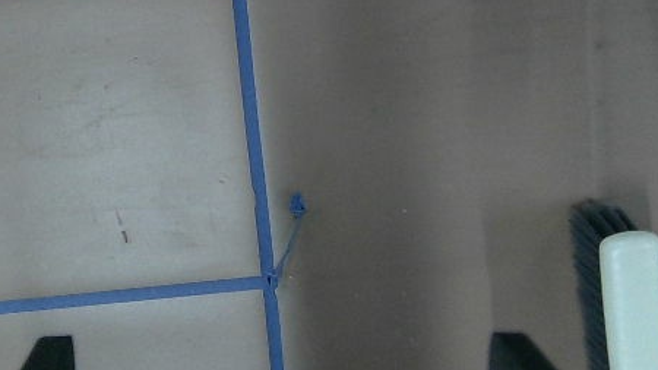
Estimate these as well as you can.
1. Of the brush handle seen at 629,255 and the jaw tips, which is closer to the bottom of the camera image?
the jaw tips
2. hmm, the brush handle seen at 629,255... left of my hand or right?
right
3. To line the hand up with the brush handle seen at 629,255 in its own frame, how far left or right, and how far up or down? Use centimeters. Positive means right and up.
[23.6, -6.8]
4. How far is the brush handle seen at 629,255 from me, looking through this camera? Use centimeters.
43.0
